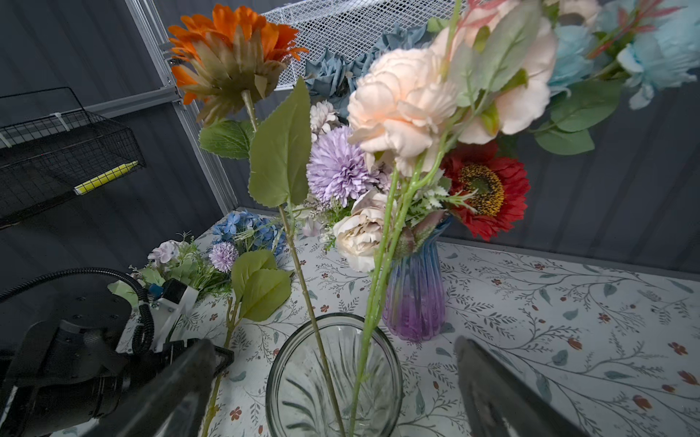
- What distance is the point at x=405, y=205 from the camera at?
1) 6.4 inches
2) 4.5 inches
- 1
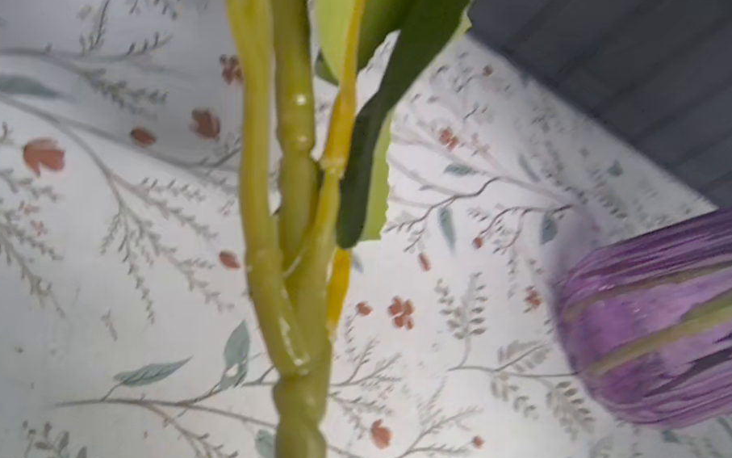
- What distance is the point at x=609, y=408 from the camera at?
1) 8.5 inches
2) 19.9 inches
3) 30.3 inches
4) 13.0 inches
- 4
